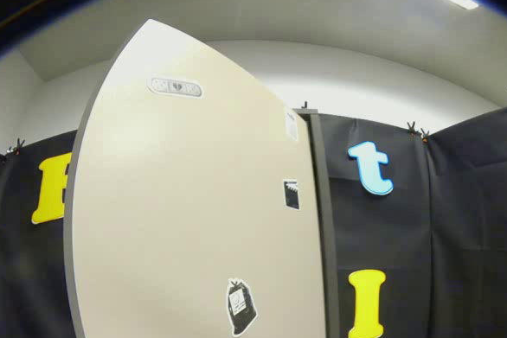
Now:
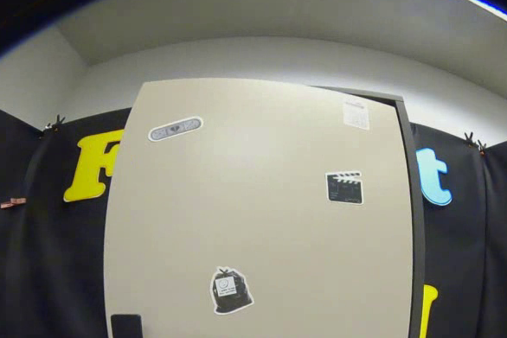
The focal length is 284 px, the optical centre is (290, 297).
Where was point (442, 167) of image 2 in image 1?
[383, 158]
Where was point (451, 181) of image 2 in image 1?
[392, 170]
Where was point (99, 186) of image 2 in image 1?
[62, 206]
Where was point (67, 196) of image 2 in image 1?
[34, 219]
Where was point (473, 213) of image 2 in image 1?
[417, 198]
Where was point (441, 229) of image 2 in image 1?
[384, 216]
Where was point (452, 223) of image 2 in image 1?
[394, 210]
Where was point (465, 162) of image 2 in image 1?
[408, 151]
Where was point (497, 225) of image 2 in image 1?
[441, 208]
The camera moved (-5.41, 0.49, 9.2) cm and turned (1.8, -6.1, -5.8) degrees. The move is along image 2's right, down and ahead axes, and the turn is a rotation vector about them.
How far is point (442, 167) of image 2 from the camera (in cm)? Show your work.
In image 1: (383, 158)
Lens distortion: too large to triangulate
Estimated depth ≈ 100.1 cm
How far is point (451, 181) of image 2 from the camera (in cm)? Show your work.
In image 1: (392, 170)
Lens distortion: too large to triangulate
Estimated depth ≈ 102.3 cm
